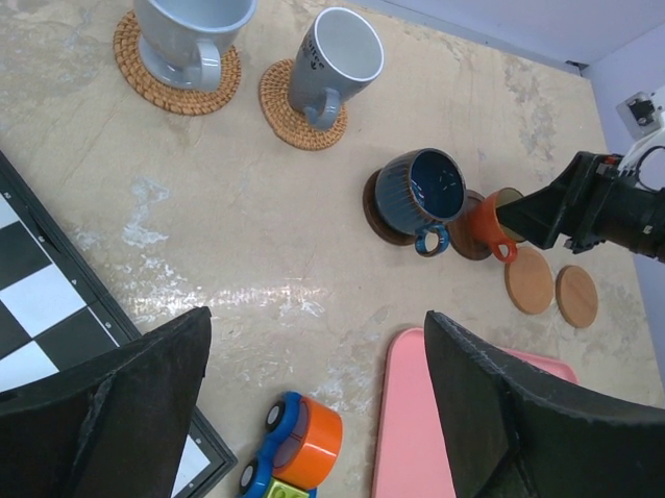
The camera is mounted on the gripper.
(1) camera to pixel [645, 145] distance pls
I need it in centimeters.
Solution: 36.3 cm
(2) camera to pixel [171, 475] distance pls
I need it in centimeters.
Solution: 11.1 cm
(3) camera to pixel [291, 289] distance pls
I need it in centimeters.
Solution: 37.7 cm
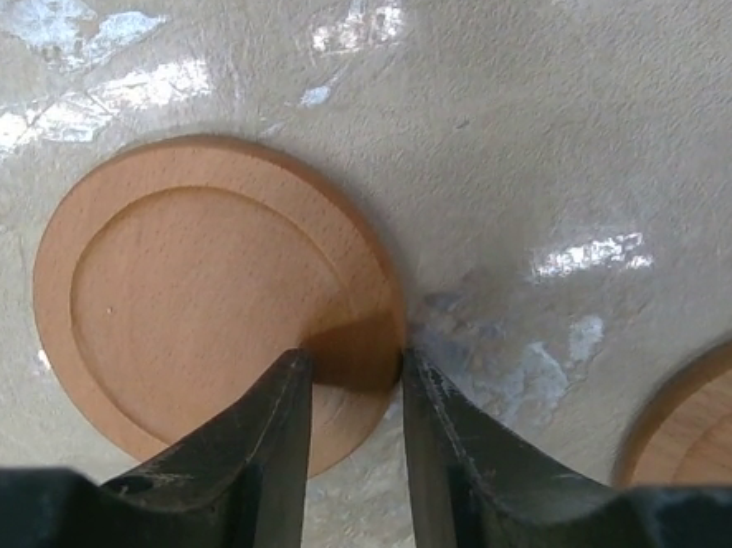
(4) camera to pixel [98, 32] distance pls
I need it in centimeters.
Solution: 13.9 cm
(5) camera to pixel [478, 296] distance pls
I need it in centimeters.
Solution: 14.7 cm
(6) camera to pixel [81, 345] distance pls
I need it in centimeters.
Solution: 16.0 cm
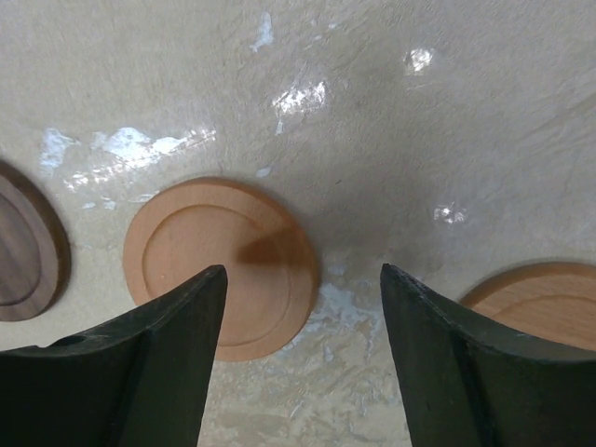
(7) camera to pixel [128, 232] distance pls
I need it in centimeters.
Solution: 16.7 cm
(8) camera to pixel [246, 44] distance pls
I need it in centimeters.
Solution: 13.6 cm
(9) camera to pixel [211, 250] distance pls
I need it in centimeters.
Solution: 16.2 cm
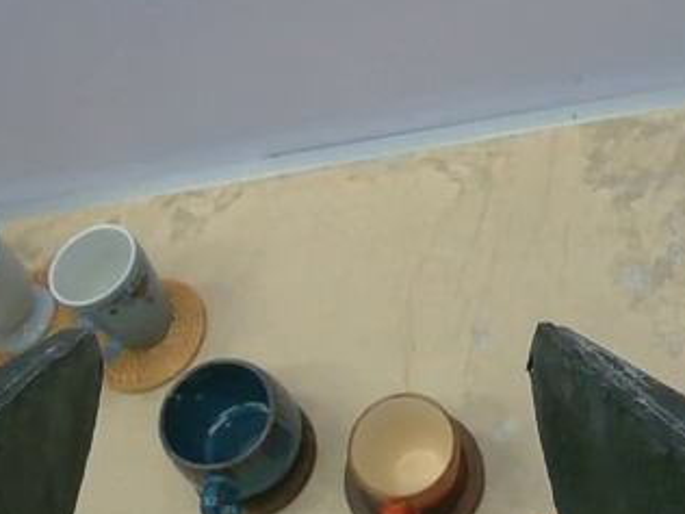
(10) camera to pixel [666, 174] distance pls
I need it in centimeters.
Solution: 62.2 cm
(11) camera to pixel [141, 178] distance pls
I need it in centimeters.
Solution: 78.8 cm
(12) camera to pixel [428, 499] distance pls
I need it in centimeters.
Solution: 48.6 cm
